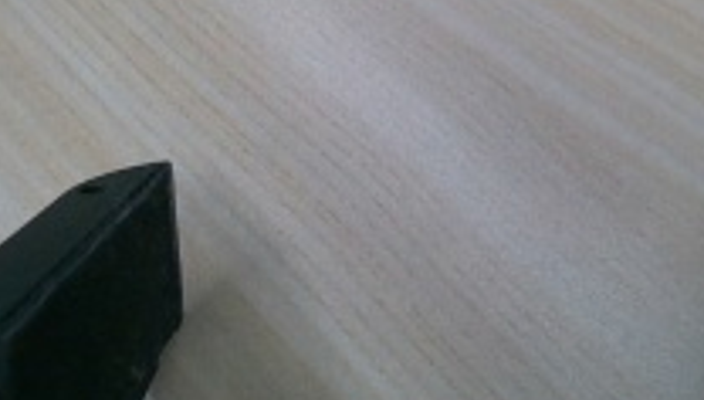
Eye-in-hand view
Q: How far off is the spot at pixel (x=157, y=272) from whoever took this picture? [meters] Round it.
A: It's roughly 0.08 meters from the lens.
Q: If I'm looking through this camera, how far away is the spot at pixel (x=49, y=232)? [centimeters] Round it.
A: Maybe 7 centimeters.
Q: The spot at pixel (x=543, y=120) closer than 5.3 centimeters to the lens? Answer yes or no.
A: no
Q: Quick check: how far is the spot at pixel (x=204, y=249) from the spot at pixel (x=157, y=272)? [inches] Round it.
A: That's roughly 1 inch.
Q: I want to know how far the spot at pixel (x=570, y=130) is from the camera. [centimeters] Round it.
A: 11 centimeters or so.
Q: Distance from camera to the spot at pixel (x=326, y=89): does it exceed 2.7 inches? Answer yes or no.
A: yes
